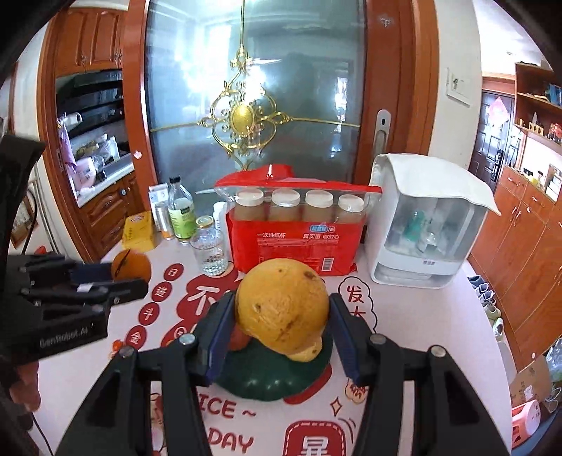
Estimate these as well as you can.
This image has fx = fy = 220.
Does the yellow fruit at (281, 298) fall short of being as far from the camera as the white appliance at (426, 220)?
Yes
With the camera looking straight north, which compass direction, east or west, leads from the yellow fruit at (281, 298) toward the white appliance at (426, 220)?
East
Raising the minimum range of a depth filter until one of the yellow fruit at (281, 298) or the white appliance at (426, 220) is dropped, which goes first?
The yellow fruit
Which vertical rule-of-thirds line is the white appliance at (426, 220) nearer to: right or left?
Right
